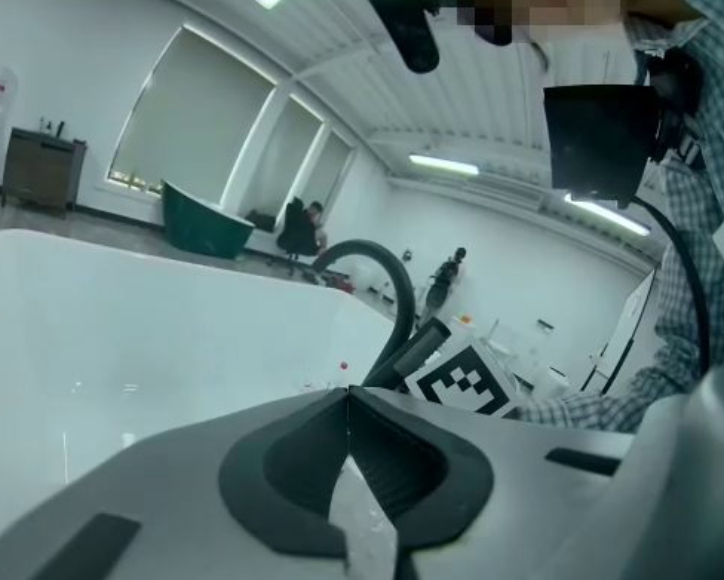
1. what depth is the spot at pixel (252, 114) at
99.5 in
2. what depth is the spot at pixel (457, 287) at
170.8 in
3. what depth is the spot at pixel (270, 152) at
117.9 in
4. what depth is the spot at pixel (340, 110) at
119.6 in
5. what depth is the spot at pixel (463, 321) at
146.2 in
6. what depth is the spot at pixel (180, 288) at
25.3 in
